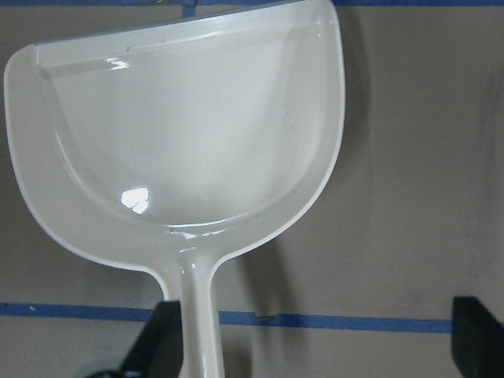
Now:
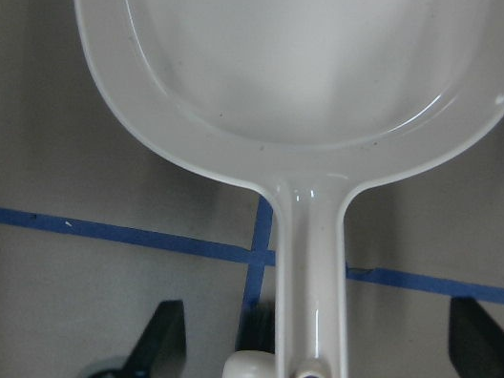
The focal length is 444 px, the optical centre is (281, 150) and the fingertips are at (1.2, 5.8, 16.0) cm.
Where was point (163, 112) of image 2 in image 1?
[87, 215]
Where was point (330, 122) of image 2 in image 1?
[224, 202]
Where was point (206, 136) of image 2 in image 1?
[124, 227]
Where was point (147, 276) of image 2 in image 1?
[98, 343]
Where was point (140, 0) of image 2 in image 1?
[66, 129]
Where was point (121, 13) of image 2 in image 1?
[51, 142]
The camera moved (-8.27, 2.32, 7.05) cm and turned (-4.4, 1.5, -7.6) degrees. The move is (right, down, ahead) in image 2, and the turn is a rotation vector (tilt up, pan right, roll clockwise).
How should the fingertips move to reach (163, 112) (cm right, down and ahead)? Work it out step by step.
Match in image 1: (87, 215)
Lens distortion: small
Corrected for the turn = (87, 215) rotated by (4.4, -1.5, 7.6) degrees = (70, 154)
Disparity in x = 70 - 163 = -93 px
Pixels from centre = 70 - 281 = -211 px
Depth = (focal length * move right - pixels from centre * move ahead) / disparity = (444 * (-8.27) - (-211) * 7.05) / (-93) = (-3671.88 - (-1487.55)) / (-93) = -2184.33 / (-93) = 23.5 cm
Right of the camera = (x - centre x) * depth / focal length = (163 - 281) * 23.5 / 444 = -6.2 cm
Down from the camera = (y - centre y) * depth / focal length = (112 - 150) * 23.5 / 444 = -2.0 cm
From the fingertips = (right, down, depth) - fingertips = (-6.2, -2.0, 23.5) - (1.2, 5.8, 16.0) = (-7.4, -7.8, 7.5) cm
Between the fingers? no
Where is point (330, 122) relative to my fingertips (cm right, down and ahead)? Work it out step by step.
Match in image 1: (224, 202)
Lens distortion: small
Corrected for the turn = (224, 202) rotated by (4.4, -1.5, 7.6) degrees = (208, 159)
Disparity in x = 208 - 330 = -122 px
Pixels from centre = 208 - 281 = -73 px
Depth = (focal length * move right - pixels from centre * move ahead) / disparity = (444 * (-8.27) - (-73) * 7.05) / (-122) = (-3671.88 - (-514.65)) / (-122) = -3157.23 / (-122) = 25.9 cm
Right of the camera = (x - centre x) * depth / focal length = (330 - 281) * 25.9 / 444 = 2.9 cm
Down from the camera = (y - centre y) * depth / focal length = (122 - 150) * 25.9 / 444 = -1.6 cm
From the fingertips = (right, down, depth) - fingertips = (2.9, -1.6, 25.9) - (1.2, 5.8, 16.0) = (1.7, -7.4, 9.9) cm
Between the fingers? no
